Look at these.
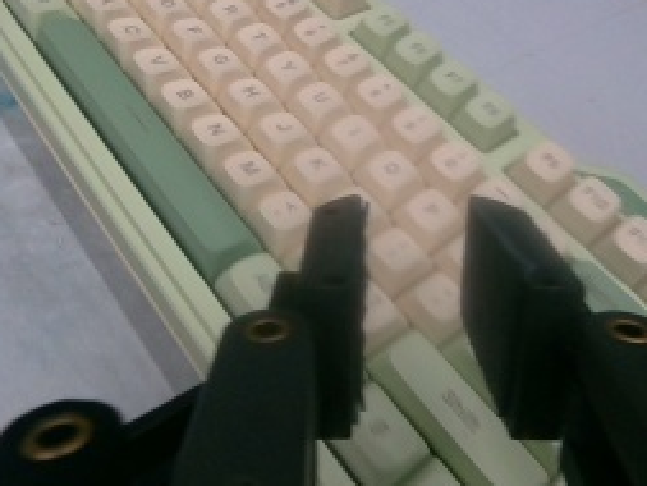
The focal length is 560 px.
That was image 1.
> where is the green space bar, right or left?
left
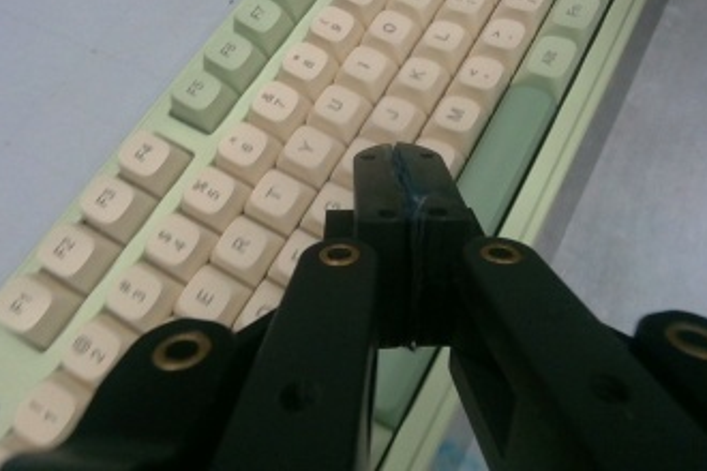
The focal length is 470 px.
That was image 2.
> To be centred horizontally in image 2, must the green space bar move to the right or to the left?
left
